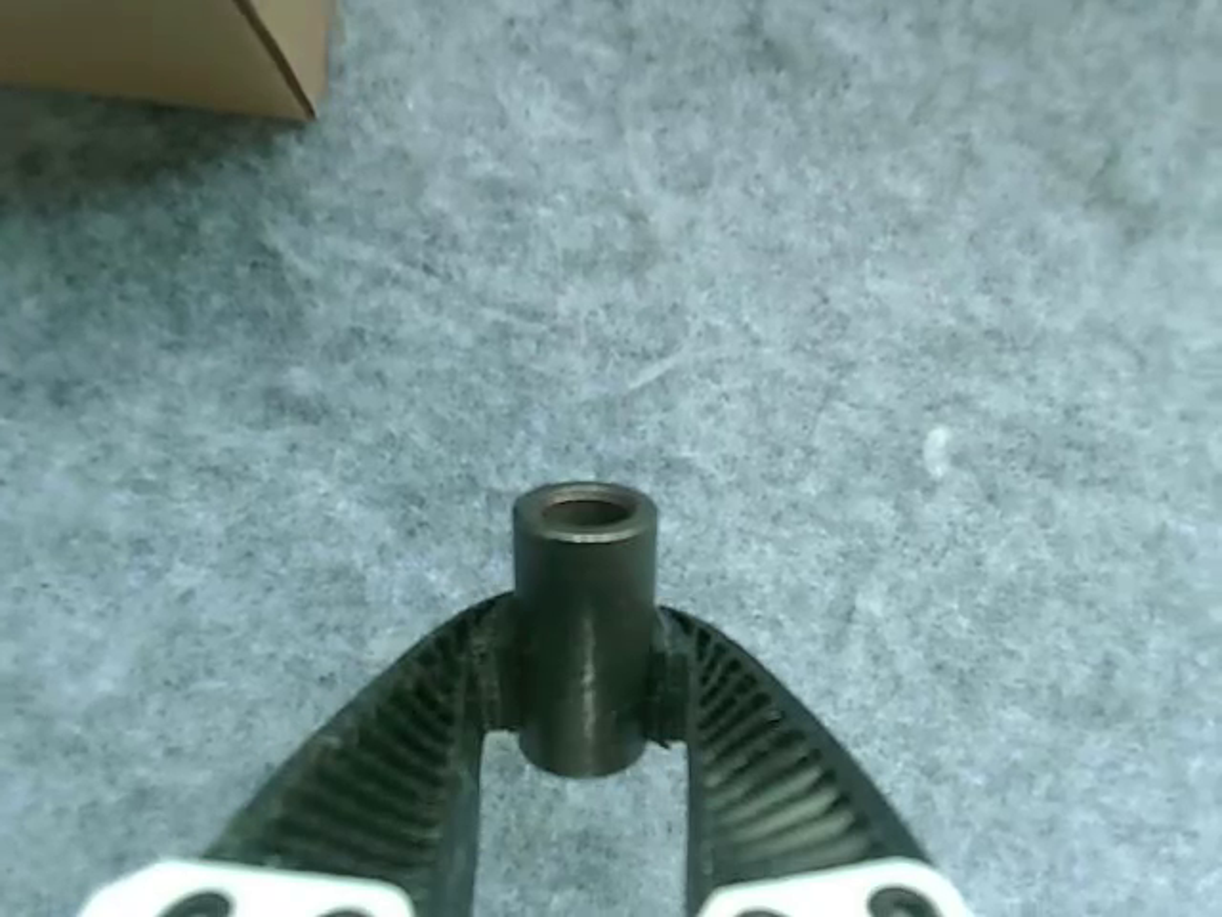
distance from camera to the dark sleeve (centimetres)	10
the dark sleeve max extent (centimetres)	4
